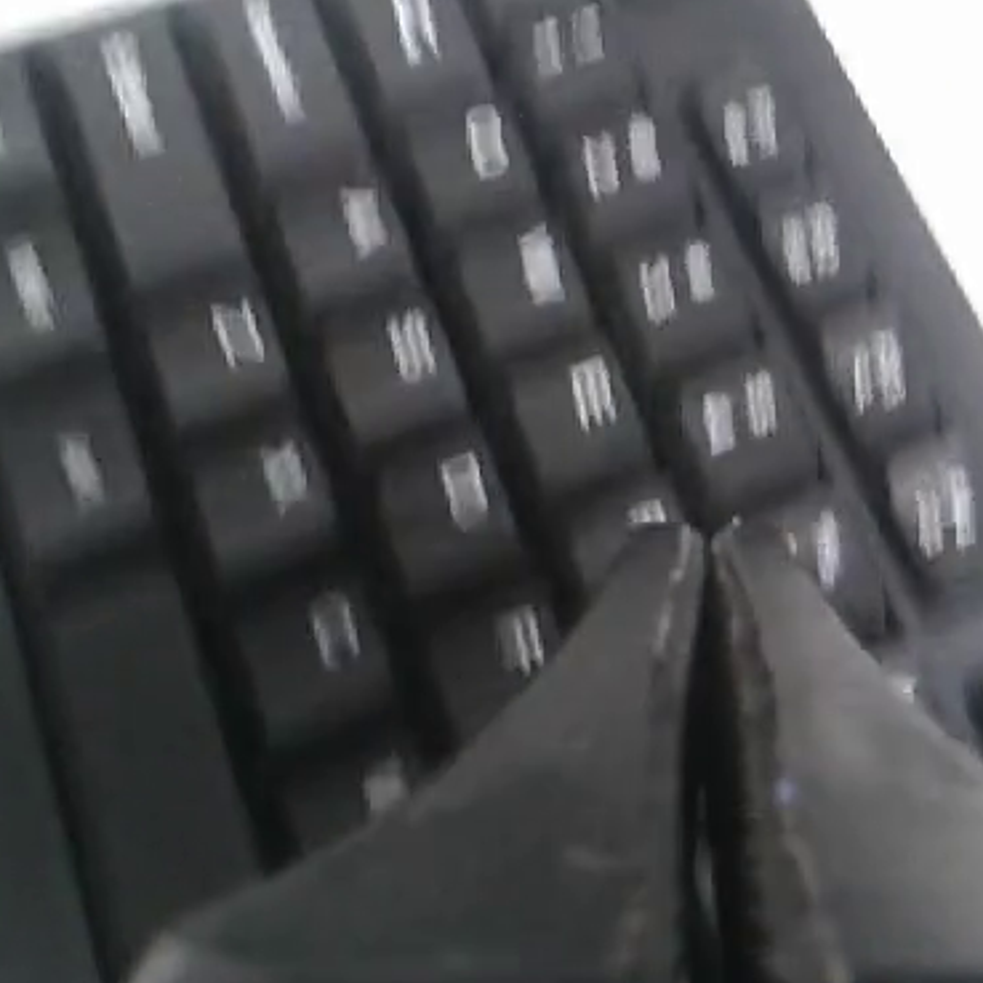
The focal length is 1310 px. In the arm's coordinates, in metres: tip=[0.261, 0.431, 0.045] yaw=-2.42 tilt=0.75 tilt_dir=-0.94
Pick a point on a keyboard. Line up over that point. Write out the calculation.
Keyboard: pixel (297, 305)
Where the gripper would land: (649, 741)
Offset right in the image ≈ -0.049 m
Offset up in the image ≈ 0.051 m
Image right, in the arm's axes = (cos(yaw), sin(yaw)) = (cos(-2.42), sin(-2.42)) = (-0.751, -0.661)
Image up, in the arm's axes = (-sin(yaw), cos(yaw)) = (0.661, -0.751)
Move = offset right × image right + offset up × image up = -0.049 × (-0.751, -0.661) + 0.051 × (0.661, -0.751) = (0.071, -0.006) m
Goal = tip + move = (0.261, 0.431) + (0.071, -0.006) = (0.332, 0.425) m
Length of the move = √(0.071² + (-0.006)²) = 0.071 m
Lined up before moving (within 0.02 m)? 0.071 ≥ 0.02, so no
